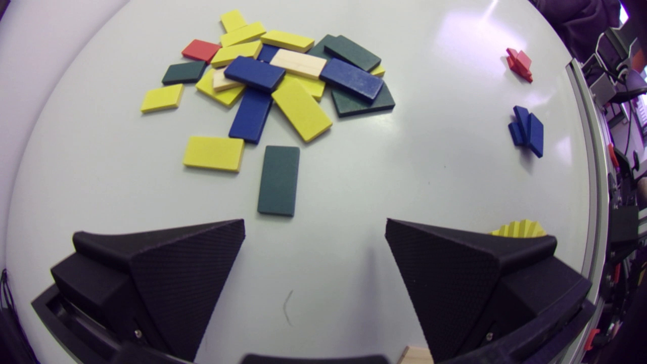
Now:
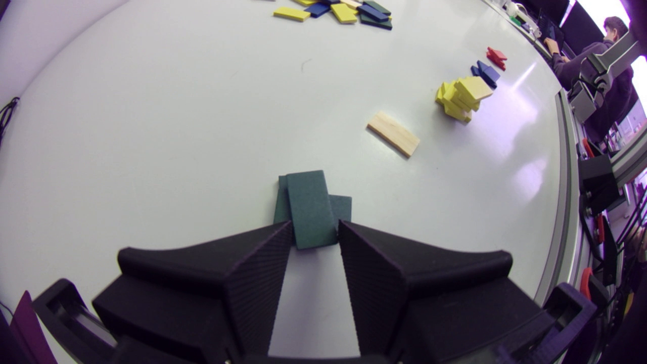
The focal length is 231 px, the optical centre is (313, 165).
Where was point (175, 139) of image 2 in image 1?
out of view
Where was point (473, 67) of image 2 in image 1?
[513, 128]
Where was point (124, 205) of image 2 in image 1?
out of view
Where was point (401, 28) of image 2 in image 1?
[404, 88]
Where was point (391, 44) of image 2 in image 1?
[405, 161]
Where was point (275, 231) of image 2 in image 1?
on the gripper
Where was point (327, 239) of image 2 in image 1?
on the gripper
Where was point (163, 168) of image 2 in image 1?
out of view
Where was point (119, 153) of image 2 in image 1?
out of view
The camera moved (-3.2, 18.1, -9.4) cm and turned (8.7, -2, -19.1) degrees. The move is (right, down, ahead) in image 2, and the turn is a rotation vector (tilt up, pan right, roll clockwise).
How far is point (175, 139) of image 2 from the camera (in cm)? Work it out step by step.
Match in image 1: out of view, so can't triangulate
Depth by eye ~ 14.8 cm
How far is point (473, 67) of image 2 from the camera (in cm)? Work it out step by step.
Match in image 1: (513, 128)
Lens distortion: too large to triangulate
Depth by eye ~ 23.3 cm
